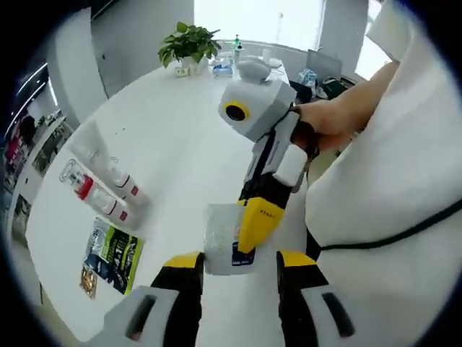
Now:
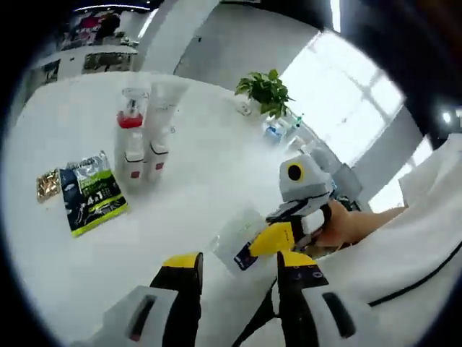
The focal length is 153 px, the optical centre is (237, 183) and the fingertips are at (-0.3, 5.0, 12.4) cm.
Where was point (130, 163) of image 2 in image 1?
[111, 213]
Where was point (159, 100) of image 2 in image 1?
[87, 152]
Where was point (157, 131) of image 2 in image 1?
[106, 172]
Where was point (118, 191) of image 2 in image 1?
[127, 236]
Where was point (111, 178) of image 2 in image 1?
[116, 231]
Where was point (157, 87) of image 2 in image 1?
[75, 147]
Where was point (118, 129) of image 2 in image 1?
[83, 200]
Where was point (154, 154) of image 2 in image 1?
[122, 187]
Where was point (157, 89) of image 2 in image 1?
[76, 148]
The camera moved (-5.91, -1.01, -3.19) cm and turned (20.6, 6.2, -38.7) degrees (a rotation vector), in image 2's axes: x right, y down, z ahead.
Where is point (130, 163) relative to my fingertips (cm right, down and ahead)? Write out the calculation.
In image 1: (111, 213)
Lens distortion: too large to triangulate
Depth by eye: about 17.4 cm
Right of the camera: about -15.0 cm
Down from the camera: about -2.8 cm
Offset = (right, down, depth) - fingertips = (-15.0, -2.8, 17.4) - (-0.3, 5.0, 12.4) = (-14.7, -7.8, 5.0) cm
Between the fingers? no
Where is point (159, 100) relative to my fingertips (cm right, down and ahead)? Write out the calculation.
In image 1: (87, 152)
Lens distortion: too large to triangulate
Depth by eye: about 17.5 cm
Right of the camera: about -11.1 cm
Down from the camera: about -11.8 cm
Offset = (right, down, depth) - fingertips = (-11.1, -11.8, 17.5) - (-0.3, 5.0, 12.4) = (-10.8, -16.8, 5.1) cm
Between the fingers? no
